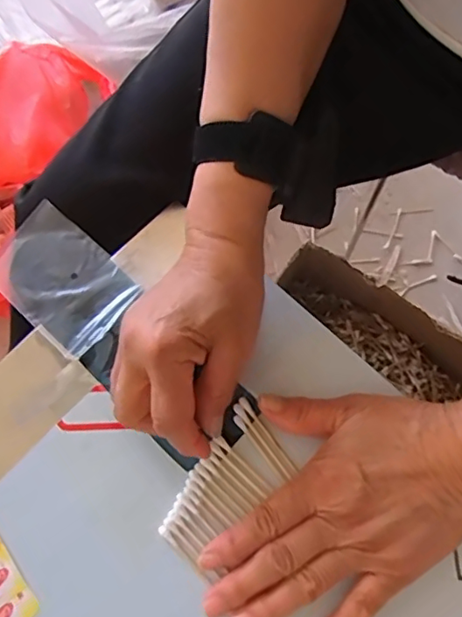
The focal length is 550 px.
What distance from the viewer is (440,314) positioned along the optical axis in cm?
81.7

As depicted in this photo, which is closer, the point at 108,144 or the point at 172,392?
the point at 172,392

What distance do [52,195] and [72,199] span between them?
0.017 meters

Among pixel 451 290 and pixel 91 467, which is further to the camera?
pixel 451 290

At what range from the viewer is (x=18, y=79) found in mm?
727

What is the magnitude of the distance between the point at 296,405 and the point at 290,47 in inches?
7.99

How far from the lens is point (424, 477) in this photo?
0.299 meters

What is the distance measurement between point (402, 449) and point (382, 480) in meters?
0.020

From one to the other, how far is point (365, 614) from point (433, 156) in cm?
29.9

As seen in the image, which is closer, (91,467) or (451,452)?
(451,452)

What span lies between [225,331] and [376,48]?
0.235m

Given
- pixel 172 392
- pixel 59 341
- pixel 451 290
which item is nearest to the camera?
pixel 172 392

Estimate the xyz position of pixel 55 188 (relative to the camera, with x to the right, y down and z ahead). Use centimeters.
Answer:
(-12.2, -8.4, 38.5)

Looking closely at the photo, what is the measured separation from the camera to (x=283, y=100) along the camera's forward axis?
298 mm

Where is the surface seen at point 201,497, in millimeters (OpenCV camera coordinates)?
(-17, 110, 336)

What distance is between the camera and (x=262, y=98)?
29.3 cm

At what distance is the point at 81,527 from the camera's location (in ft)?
1.132

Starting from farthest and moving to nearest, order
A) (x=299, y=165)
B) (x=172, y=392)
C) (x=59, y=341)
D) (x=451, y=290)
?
(x=451, y=290) → (x=59, y=341) → (x=299, y=165) → (x=172, y=392)

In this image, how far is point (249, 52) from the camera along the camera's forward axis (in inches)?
10.94

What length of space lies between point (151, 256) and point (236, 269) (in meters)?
0.097

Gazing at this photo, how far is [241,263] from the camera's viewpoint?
0.995ft

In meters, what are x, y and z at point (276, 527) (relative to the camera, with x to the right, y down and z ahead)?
(0.025, 0.120, 0.315)

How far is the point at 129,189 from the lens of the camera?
378 mm
